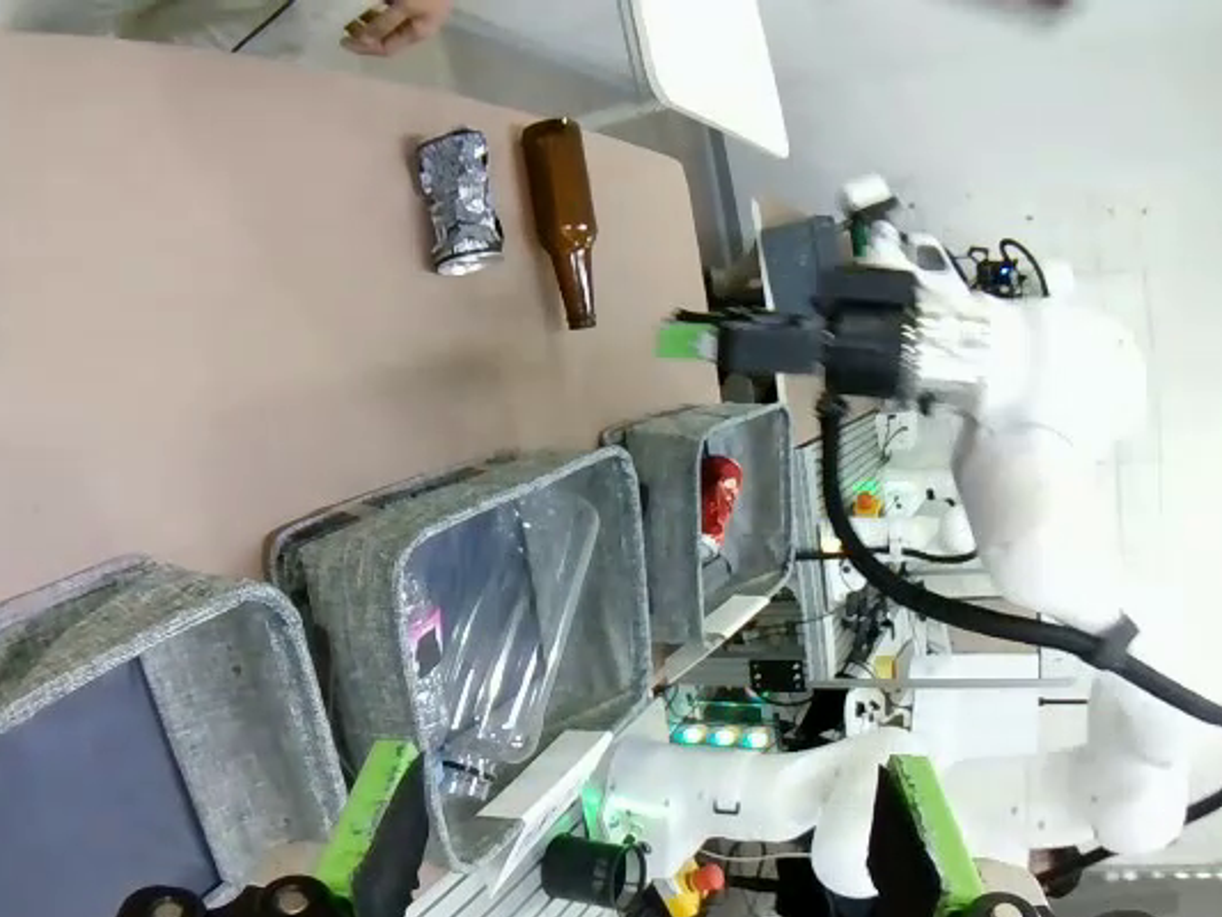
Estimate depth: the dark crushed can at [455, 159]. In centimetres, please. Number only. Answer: 55.8
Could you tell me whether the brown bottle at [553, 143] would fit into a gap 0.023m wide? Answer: No
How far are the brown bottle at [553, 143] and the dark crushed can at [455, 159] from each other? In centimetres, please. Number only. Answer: 15.2
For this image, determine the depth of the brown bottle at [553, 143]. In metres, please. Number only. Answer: 0.672
